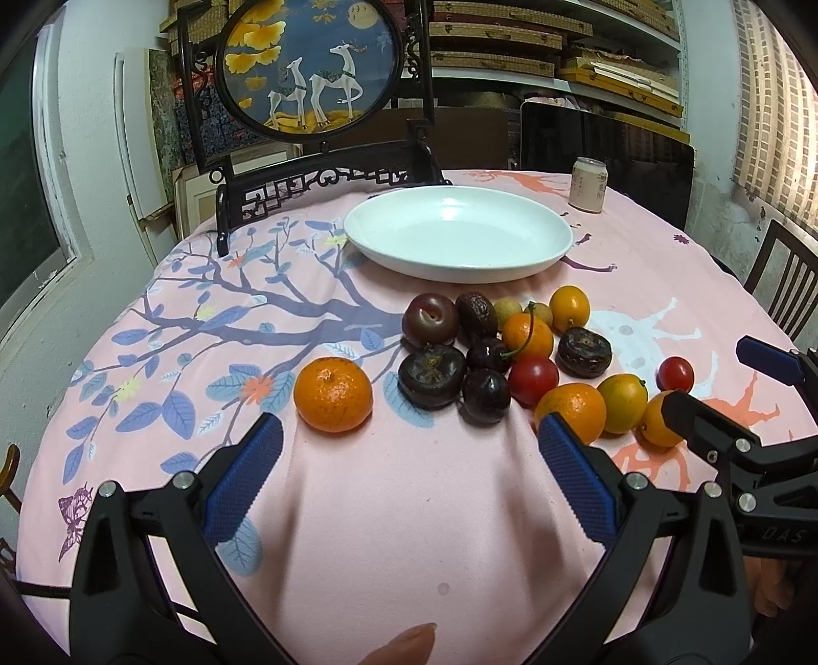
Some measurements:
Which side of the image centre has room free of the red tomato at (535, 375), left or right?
left
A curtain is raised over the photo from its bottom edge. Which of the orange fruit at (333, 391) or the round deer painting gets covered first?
the orange fruit
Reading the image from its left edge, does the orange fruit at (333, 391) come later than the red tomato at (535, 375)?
no
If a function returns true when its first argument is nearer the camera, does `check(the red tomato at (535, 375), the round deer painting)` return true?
yes
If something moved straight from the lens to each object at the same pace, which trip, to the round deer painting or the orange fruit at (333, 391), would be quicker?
the orange fruit
